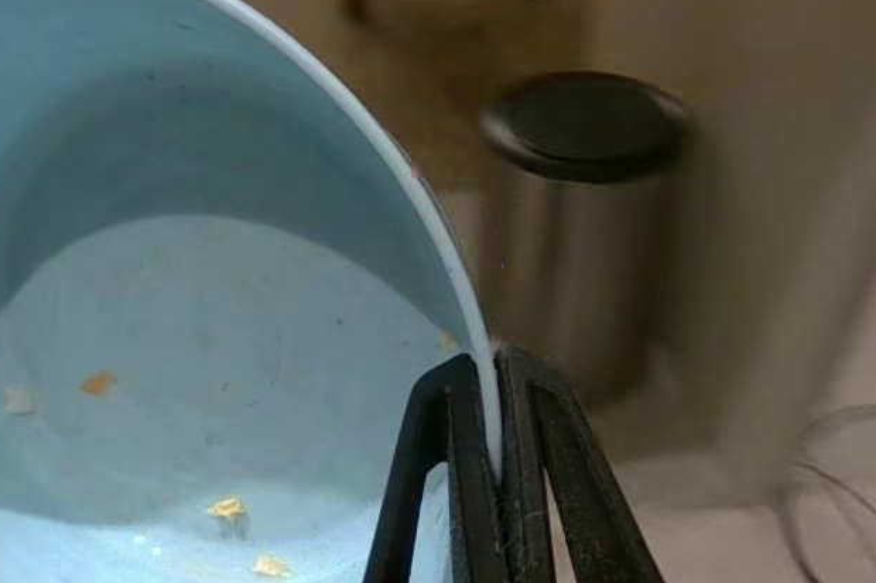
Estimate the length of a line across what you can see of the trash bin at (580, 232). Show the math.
Physical size ≈ 17.8 cm
Edge pixels: (483, 215), (659, 247)
Size in pixels = √((659 − 483)² + (247 − 215)²) = 179 px
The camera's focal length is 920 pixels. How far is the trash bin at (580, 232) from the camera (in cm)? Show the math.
Distance = focal length × physical size / size in pixels = 920 × 17.8 / 179 = 91.5 cm
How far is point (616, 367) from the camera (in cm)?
100.6
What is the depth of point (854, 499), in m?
0.962
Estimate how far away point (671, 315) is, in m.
1.047
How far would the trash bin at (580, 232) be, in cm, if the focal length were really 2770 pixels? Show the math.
Distance = focal length × physical size / size in pixels = 2770 × 17.8 / 179 = 275.5 cm
